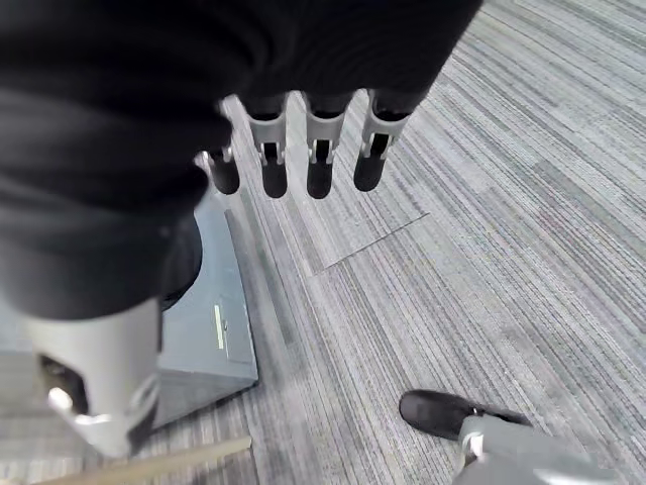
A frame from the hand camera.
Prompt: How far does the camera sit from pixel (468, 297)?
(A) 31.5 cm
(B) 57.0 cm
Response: B

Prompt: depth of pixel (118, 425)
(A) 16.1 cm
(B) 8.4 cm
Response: B

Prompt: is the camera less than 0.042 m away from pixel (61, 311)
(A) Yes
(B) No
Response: B

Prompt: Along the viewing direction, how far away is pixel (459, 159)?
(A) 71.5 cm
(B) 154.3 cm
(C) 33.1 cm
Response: A

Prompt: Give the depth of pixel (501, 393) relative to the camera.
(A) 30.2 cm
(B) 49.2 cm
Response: B

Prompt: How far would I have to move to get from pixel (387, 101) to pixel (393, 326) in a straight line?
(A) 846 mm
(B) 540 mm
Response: B

